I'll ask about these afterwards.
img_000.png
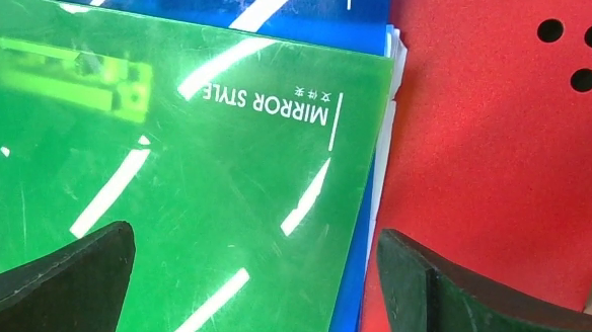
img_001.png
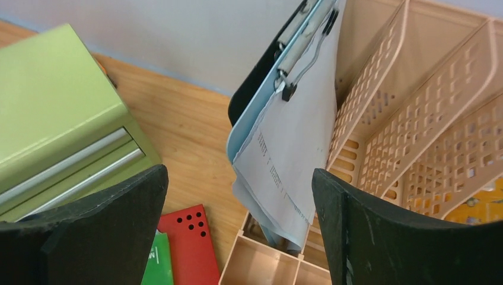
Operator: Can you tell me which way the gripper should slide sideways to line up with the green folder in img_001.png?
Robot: Left
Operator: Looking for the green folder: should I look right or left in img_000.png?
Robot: Left
